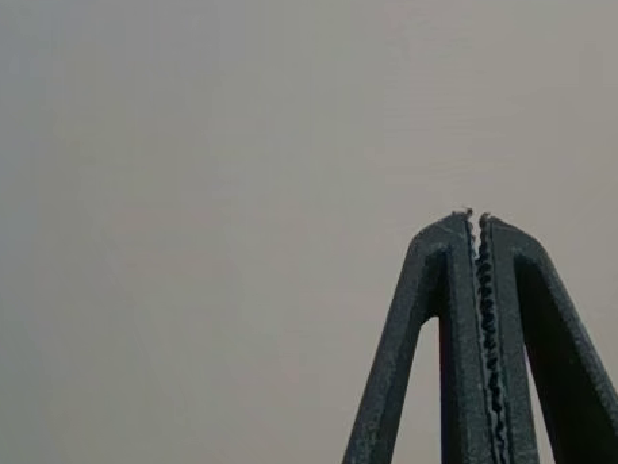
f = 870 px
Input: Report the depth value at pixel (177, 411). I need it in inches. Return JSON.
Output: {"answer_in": 28.2}
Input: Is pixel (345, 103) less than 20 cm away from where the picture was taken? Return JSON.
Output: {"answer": false}
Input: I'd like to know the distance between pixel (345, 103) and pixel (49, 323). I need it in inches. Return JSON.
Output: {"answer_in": 11.5}
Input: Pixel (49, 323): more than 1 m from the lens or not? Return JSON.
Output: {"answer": false}
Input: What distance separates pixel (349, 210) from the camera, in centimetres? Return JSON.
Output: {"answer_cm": 59.8}
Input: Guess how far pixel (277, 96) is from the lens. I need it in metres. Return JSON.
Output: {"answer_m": 0.557}
